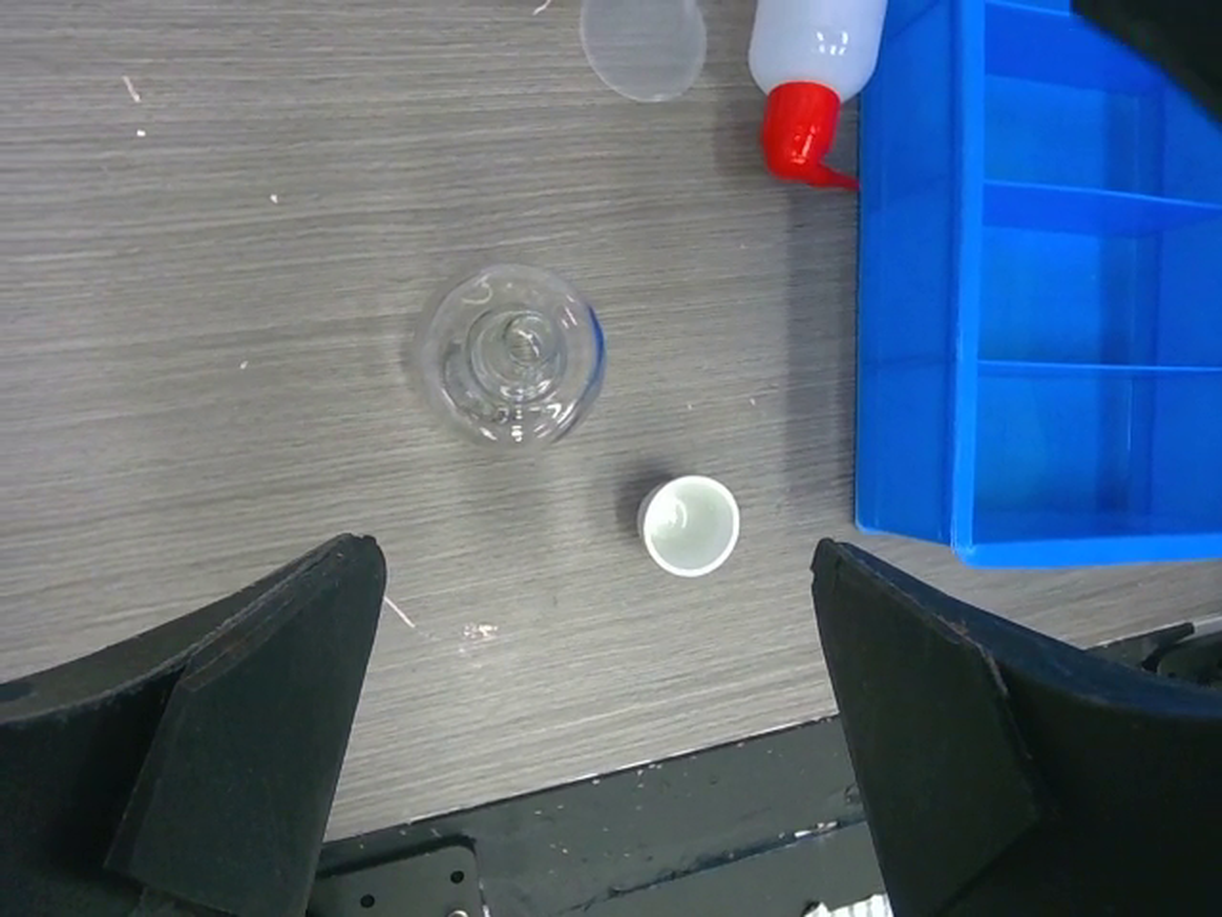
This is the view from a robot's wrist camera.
What's the distance from my viewpoint to the translucent red-capped squeeze bottle at x=812, y=58? Use cm. Just the number.
33.3

Teleop here, how wide is the small white dish at x=690, y=514 so I can set the jaws? Use cm. Just the number.
4.4

For this image, determine the depth of the small white dish at x=690, y=514. Use cm. Just the number.
34.9

